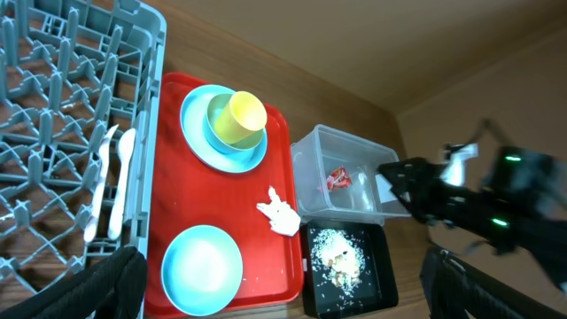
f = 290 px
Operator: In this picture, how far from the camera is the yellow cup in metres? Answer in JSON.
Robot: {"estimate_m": 0.485}
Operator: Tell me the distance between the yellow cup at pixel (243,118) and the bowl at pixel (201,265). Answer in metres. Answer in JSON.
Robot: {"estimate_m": 0.240}
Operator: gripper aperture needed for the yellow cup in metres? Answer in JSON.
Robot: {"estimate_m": 0.062}
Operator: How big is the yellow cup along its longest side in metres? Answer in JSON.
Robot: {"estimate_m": 0.095}
